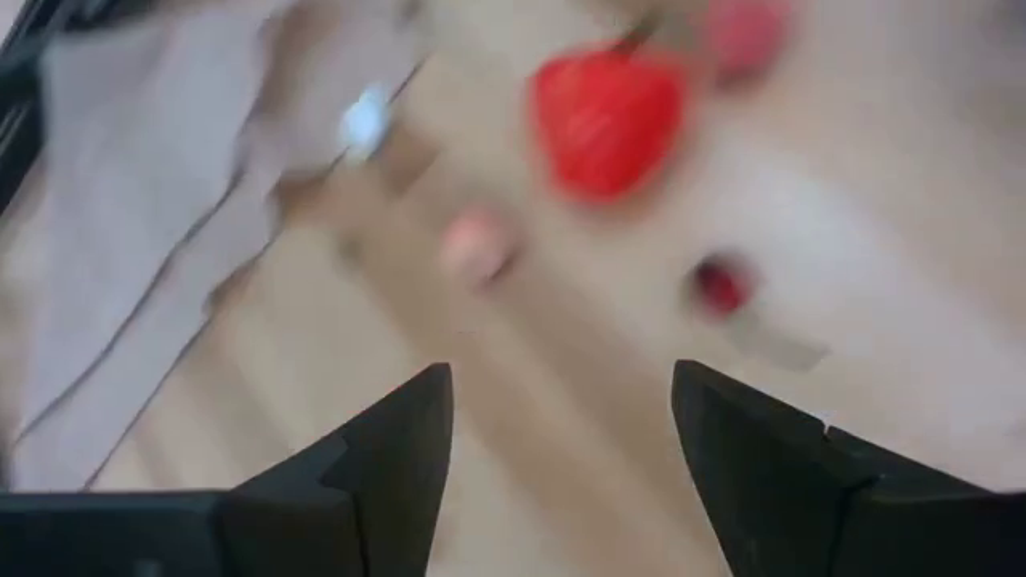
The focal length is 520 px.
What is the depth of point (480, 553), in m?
0.232
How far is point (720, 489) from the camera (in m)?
0.086
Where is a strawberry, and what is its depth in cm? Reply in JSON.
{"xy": [609, 119], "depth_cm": 17.7}
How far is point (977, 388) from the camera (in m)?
0.169
